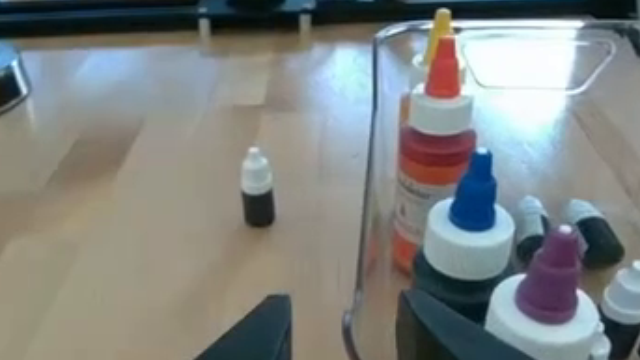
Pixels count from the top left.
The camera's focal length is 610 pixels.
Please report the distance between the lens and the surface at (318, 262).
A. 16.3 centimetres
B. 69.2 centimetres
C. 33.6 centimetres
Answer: C
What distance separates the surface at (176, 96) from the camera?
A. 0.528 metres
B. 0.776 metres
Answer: A
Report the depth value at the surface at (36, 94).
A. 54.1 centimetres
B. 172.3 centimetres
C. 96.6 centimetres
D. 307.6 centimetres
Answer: A
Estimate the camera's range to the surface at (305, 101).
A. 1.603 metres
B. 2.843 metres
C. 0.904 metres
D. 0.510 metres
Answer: D
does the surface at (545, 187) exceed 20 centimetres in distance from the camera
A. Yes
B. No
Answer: A
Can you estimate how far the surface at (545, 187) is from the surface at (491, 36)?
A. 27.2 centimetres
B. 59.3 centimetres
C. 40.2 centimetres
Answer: A
